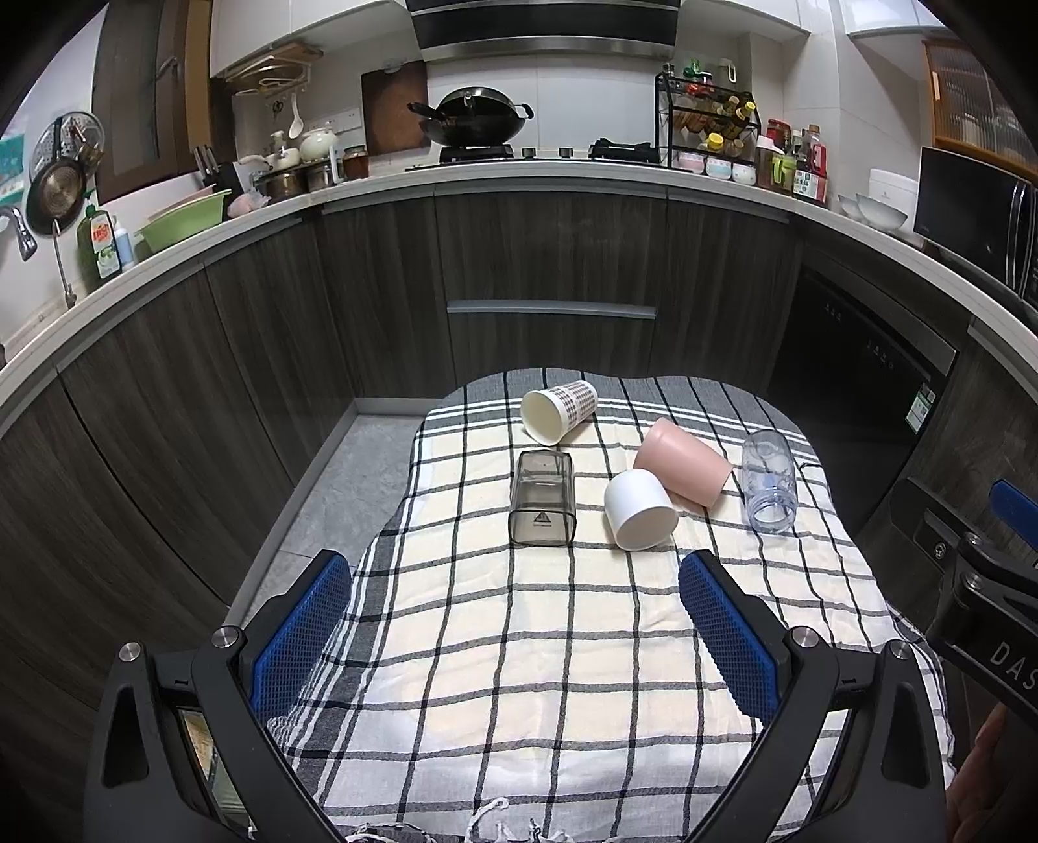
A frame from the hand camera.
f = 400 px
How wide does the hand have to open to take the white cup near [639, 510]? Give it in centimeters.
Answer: 6.5
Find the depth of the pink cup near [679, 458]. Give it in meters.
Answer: 0.420
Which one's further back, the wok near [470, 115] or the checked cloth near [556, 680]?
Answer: wok
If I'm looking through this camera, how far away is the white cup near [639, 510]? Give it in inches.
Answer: 14.1
